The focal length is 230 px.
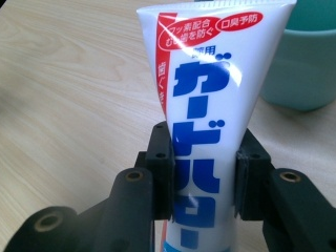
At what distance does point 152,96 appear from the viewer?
24.0 centimetres

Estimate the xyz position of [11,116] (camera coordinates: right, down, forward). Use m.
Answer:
(-0.215, -0.012, 0.322)

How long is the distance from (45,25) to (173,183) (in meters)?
0.396

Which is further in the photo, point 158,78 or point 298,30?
point 298,30

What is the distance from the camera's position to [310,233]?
0.046 meters

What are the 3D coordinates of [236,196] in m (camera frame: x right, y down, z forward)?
(0.024, 0.024, 0.079)

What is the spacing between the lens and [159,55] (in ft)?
0.257

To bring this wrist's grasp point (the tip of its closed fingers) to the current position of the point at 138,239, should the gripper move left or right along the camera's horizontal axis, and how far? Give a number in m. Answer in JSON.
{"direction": "left", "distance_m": 0.020}

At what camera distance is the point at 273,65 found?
12.5 centimetres

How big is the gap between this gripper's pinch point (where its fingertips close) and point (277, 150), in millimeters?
97

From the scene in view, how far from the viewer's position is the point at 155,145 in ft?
0.267

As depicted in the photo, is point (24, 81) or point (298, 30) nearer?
point (298, 30)

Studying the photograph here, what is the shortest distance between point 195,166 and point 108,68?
0.762 feet

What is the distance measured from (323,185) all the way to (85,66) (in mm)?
284

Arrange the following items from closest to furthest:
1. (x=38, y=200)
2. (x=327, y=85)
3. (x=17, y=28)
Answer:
1. (x=327, y=85)
2. (x=38, y=200)
3. (x=17, y=28)

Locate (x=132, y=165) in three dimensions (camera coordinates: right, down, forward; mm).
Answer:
(-33, 38, 221)

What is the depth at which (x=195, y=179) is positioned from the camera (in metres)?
0.079

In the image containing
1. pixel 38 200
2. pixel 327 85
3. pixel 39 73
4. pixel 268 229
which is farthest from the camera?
pixel 39 73

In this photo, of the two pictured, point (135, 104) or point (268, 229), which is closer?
point (268, 229)

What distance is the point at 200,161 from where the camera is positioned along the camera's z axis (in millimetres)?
78

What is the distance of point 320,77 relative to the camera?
12.1 cm

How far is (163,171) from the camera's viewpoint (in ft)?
0.237

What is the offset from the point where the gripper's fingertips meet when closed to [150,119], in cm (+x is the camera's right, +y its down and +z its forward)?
(-3.1, -1.3, 11.9)

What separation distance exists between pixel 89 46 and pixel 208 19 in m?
0.275

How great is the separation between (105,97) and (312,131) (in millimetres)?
209

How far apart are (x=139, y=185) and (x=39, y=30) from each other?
40.4 cm

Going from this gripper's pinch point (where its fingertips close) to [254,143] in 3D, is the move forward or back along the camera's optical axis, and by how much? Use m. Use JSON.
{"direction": "back", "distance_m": 0.031}
